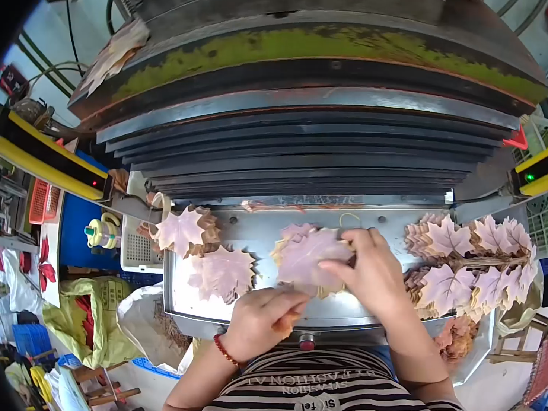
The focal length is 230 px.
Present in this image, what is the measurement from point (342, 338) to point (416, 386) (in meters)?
0.156

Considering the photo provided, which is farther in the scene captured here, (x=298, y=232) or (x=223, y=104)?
(x=298, y=232)

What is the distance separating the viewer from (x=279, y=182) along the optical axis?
31.1 cm

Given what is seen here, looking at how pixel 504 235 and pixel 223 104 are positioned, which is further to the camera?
pixel 504 235

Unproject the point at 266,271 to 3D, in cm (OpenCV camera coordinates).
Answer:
(-1.4, 10.5, 36.1)

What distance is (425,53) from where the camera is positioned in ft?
0.341

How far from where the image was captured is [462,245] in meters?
0.258

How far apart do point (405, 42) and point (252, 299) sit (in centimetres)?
30.0

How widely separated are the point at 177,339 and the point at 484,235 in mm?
858

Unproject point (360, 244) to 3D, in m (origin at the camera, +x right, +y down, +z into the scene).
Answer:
(0.108, 0.049, 0.273)

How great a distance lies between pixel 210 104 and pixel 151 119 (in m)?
0.072

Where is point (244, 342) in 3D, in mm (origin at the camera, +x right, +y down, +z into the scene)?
(-44, 166, 245)

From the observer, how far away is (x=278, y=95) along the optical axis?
16.9 cm

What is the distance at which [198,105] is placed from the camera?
0.183 m

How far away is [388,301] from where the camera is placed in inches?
9.10

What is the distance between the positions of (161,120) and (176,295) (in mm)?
316

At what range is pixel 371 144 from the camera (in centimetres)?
21.1

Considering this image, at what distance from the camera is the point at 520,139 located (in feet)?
0.759

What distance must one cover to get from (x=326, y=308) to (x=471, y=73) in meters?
0.354

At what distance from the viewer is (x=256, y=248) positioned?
1.241 feet

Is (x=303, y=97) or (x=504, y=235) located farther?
(x=504, y=235)
